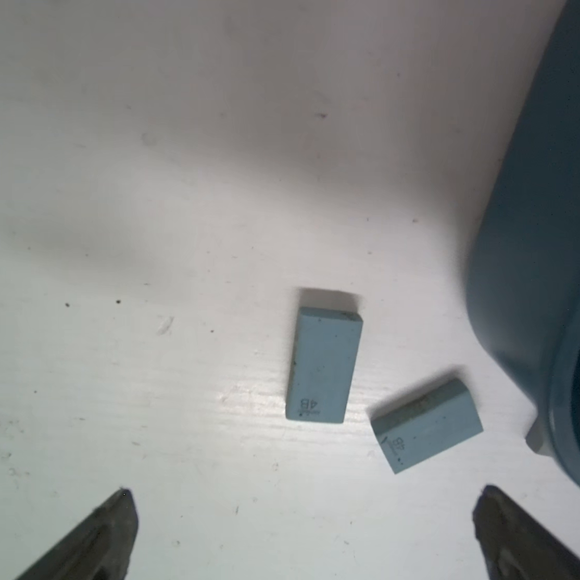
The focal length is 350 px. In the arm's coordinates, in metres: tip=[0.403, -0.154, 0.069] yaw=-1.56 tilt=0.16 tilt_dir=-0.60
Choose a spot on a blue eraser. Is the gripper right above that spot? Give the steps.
Blue eraser: pixel (323, 369)
Spot straight below the gripper: (298, 399)
Offset right in the image ~ 0.010 m
Offset up in the image ~ 0.012 m
Image right, in the arm's axes = (cos(yaw), sin(yaw)) = (cos(-1.56), sin(-1.56)) = (0.011, -1.000)
Image up, in the arm's axes = (-sin(yaw), cos(yaw)) = (1.000, 0.011)
Move = offset right * image right + offset up * image up = 0.010 * (0.011, -1.000) + 0.012 * (1.000, 0.011) = (0.012, -0.010) m
Target = tip + move = (0.403, -0.154) + (0.012, -0.010) = (0.415, -0.164) m
Distance to move = sqrt(0.012**2 + (-0.010)**2) = 0.016 m
Lined up (within 0.02 m)? 0.016 < 0.02, so yes
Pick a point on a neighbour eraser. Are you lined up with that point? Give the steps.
Neighbour eraser: pixel (426, 424)
Spot straight below the gripper: (298, 399)
Offset right in the image ~ 0.055 m
Offset up in the image ~ -0.016 m
Image right, in the arm's axes = (cos(yaw), sin(yaw)) = (cos(-1.56), sin(-1.56)) = (0.011, -1.000)
Image up, in the arm's axes = (-sin(yaw), cos(yaw)) = (1.000, 0.011)
Move = offset right * image right + offset up * image up = 0.055 * (0.011, -1.000) + (-0.016) * (1.000, 0.011) = (-0.015, -0.055) m
Target = tip + move = (0.403, -0.154) + (-0.015, -0.055) = (0.388, -0.209) m
Distance to move = sqrt((-0.015)**2 + (-0.055)**2) = 0.057 m
Lined up (within 0.02 m)? 0.057 >= 0.02, so no
